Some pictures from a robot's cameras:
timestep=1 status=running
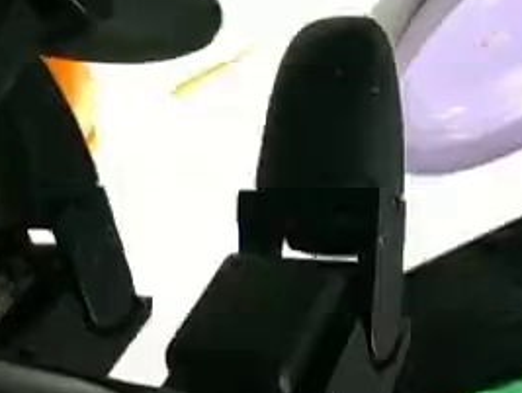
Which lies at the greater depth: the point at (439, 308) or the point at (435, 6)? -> The point at (439, 308), it's more distant.
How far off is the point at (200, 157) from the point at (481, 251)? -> Roughly 29.8 inches.
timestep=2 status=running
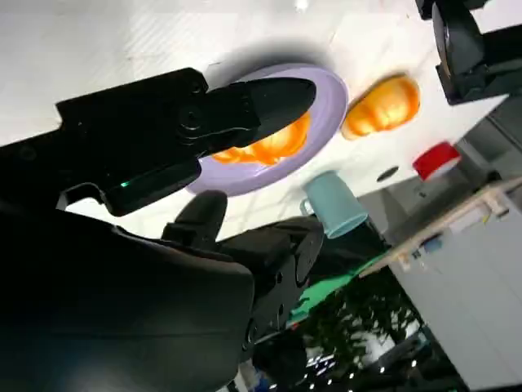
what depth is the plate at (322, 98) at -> 13.5 inches, roughly.
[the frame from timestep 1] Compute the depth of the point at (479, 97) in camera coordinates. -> It's about 16.1 inches away.
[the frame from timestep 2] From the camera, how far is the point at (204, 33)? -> Roughly 8.9 inches.
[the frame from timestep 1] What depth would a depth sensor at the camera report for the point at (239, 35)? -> It's roughly 11.6 inches from the lens.
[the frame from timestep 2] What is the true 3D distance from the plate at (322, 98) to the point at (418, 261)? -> Around 93.0 inches.
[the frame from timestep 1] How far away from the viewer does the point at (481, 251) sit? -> I'd say 40.6 inches.
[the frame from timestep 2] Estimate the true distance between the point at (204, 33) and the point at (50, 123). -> Looks like 5.1 inches.
